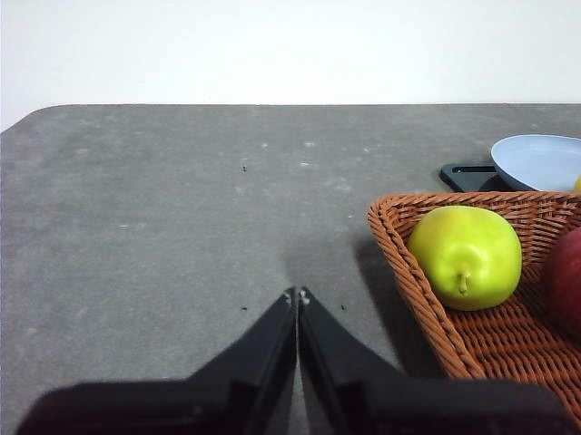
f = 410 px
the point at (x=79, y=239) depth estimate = 37 cm.
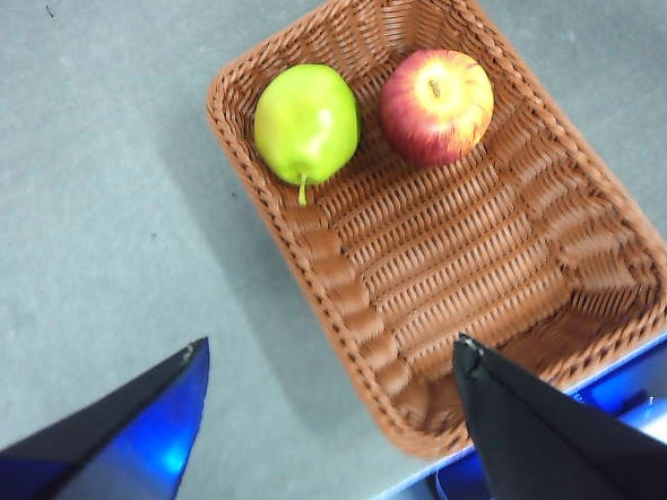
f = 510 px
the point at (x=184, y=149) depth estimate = 43 cm.
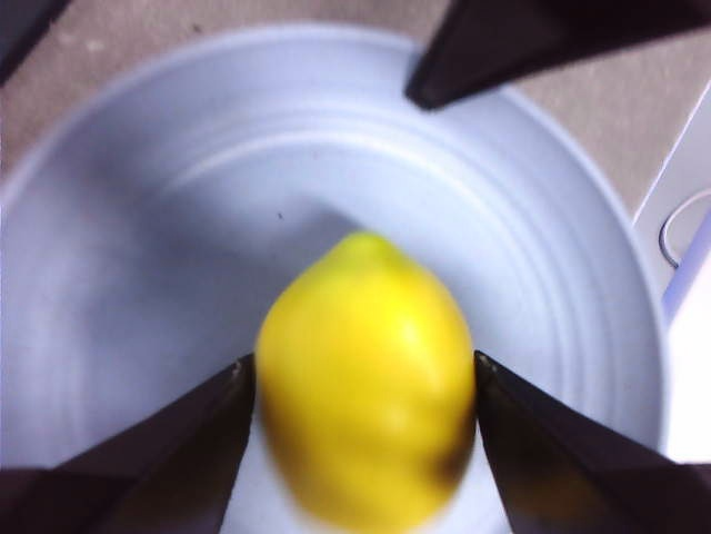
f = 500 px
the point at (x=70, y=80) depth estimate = 26 cm.
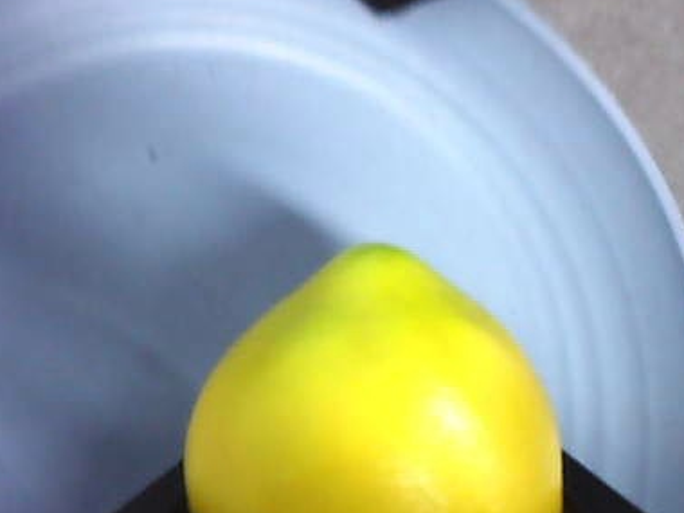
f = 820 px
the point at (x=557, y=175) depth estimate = 21 cm.
